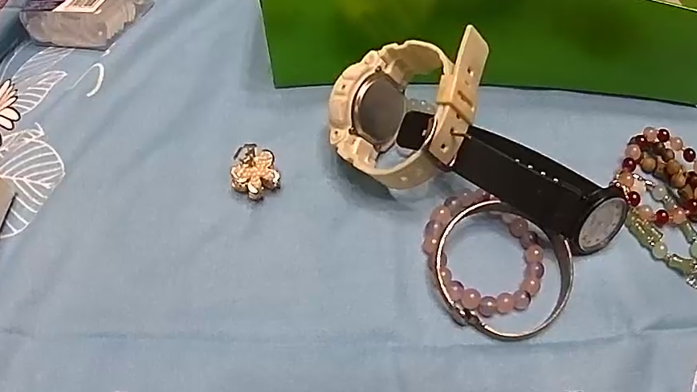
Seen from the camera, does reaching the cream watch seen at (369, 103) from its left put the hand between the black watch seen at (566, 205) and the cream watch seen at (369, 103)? no
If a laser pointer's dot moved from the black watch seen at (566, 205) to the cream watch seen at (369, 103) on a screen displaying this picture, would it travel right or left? left
